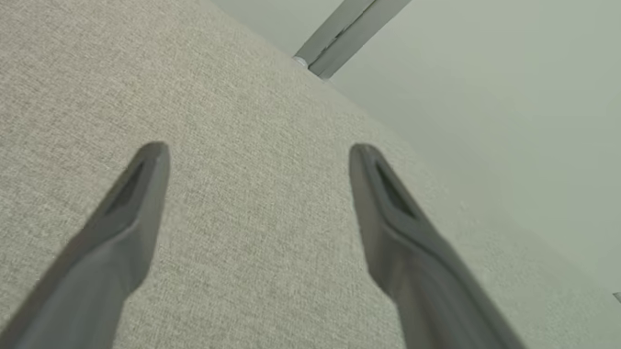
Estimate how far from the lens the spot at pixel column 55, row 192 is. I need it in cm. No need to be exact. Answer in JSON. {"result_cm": 18}
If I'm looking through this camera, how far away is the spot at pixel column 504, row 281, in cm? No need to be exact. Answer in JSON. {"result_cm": 42}
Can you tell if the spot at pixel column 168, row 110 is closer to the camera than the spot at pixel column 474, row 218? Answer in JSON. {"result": true}
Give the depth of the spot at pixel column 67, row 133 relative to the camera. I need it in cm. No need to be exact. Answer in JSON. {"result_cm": 20}
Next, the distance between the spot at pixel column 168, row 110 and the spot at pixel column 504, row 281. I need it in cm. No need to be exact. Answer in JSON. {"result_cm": 32}
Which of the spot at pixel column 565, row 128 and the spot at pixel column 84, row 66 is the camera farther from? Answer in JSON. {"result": "spot at pixel column 565, row 128"}
